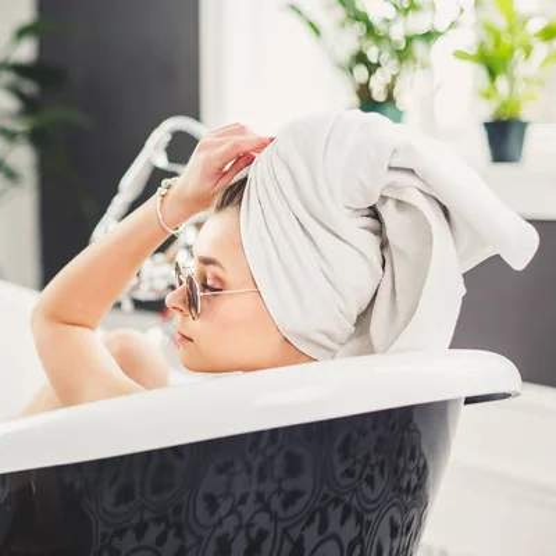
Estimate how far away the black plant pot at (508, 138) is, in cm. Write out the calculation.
Opposite edges: (483, 125), (528, 125)
Physical size ≈ 10.3 cm
Apparent size = 528 − 483 = 45 px
Focal length ≈ 1080 px
Depth = focal length × physical size / apparent size = 1080 × 10.3 / 45 = 247.2 cm
